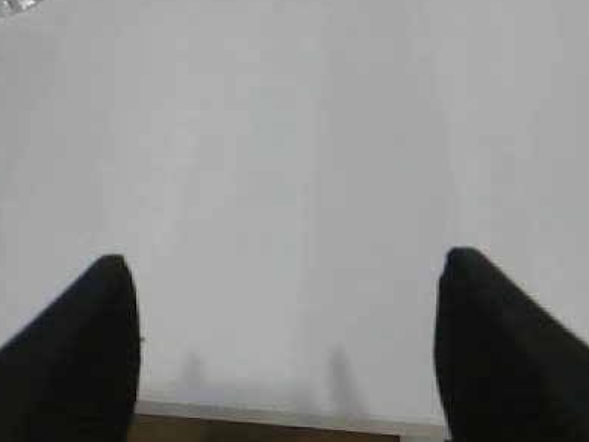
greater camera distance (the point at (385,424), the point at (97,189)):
point at (97,189)
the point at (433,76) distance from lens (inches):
13.6
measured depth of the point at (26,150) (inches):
12.7
